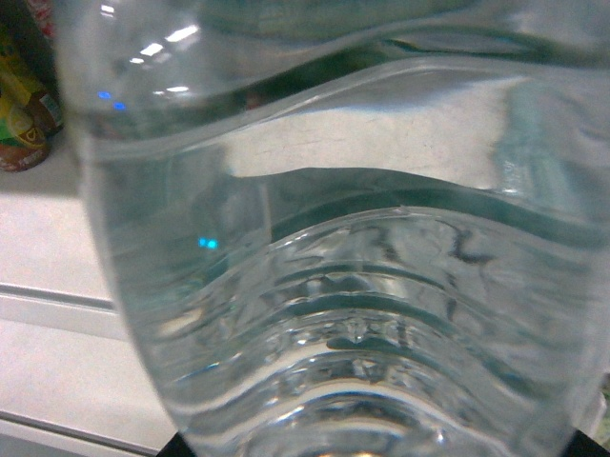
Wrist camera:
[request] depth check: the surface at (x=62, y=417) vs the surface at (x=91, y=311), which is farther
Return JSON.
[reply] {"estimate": "surface at (x=62, y=417)"}
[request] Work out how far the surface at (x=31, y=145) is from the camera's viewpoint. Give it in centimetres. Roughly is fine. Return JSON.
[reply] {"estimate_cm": 42}
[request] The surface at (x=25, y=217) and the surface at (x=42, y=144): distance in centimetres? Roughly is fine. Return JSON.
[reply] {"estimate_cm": 11}
